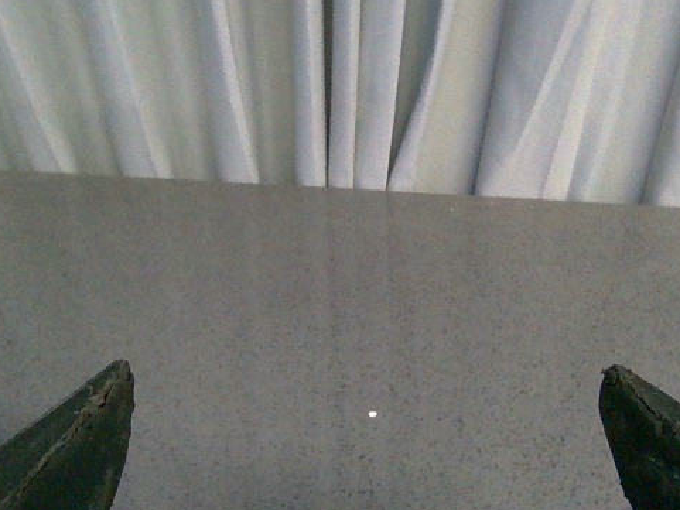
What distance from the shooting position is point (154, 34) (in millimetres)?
648

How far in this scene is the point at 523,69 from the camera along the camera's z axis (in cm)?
56.0

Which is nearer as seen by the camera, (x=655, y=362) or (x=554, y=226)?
(x=655, y=362)

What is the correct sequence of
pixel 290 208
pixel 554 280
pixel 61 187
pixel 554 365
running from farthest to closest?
pixel 61 187 → pixel 290 208 → pixel 554 280 → pixel 554 365

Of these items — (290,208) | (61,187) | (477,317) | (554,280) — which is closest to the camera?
(477,317)

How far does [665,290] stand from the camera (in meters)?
0.505

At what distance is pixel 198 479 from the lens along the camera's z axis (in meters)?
0.346

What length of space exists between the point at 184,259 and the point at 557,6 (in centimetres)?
42.4

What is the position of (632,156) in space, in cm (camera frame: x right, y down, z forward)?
(32.3, -11.0, 63.0)

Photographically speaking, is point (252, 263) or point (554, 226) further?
point (554, 226)

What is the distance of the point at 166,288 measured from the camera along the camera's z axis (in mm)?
517

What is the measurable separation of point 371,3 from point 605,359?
388 millimetres

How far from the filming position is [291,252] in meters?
0.570

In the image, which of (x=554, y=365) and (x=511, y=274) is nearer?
(x=554, y=365)

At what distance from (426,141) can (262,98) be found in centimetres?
19.9

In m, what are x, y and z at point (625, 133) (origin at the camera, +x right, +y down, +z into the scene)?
(0.308, -0.131, 0.615)

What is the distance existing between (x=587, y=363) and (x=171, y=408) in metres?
0.309

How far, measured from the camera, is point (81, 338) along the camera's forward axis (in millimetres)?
460

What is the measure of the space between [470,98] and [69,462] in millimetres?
605

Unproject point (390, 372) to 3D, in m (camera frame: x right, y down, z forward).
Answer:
(0.038, 0.088, 0.424)

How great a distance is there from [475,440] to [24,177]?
2.170ft

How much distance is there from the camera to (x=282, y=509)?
12.98 inches

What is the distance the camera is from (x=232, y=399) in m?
0.402
